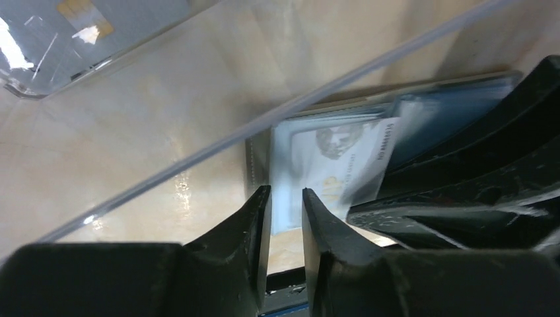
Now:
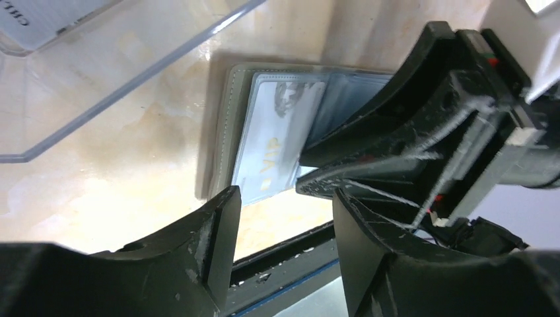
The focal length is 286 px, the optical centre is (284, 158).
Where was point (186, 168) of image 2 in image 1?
[216, 199]
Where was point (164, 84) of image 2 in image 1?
[191, 124]
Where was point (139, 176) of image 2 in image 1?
[166, 205]
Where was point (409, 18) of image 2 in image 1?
[534, 38]
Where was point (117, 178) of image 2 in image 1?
[143, 206]
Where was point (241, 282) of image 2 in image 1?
[273, 292]
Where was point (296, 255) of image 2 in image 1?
hidden
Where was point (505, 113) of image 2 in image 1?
out of view
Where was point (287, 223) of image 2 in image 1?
hidden
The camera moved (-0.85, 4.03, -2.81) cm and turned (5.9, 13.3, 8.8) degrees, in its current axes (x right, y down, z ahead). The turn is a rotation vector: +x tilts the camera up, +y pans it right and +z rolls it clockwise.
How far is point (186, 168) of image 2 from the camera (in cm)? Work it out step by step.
Match in image 1: (216, 199)
Lens distortion: small
Corrected for the turn = (216, 199) rotated by (-5.9, -13.3, -8.8) degrees = (149, 251)
Shift in y = 251 - 168 = 83 px
Pixels from centre = 251 - 158 = 93 px
Depth = (focal length · move down - pixels from centre · move ahead) / shift = (286 · 4.03 - 93 · (-2.81)) / 83 = (1152.58 - (-261.33)) / 83 = 1413.91 / 83 = 17.0 cm
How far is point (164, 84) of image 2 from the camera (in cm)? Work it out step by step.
Match in image 1: (191, 124)
Lens distortion: small
Corrected for the turn = (191, 124) rotated by (-5.9, -13.3, -8.8) degrees = (108, 173)
Shift in y = 173 - 84 = 89 px
Pixels from centre = 173 - 158 = 15 px
Depth = (focal length · move down - pixels from centre · move ahead) / shift = (286 · 4.03 - 15 · (-2.81)) / 89 = (1152.58 - (-42.15)) / 89 = 1194.73 / 89 = 13.4 cm
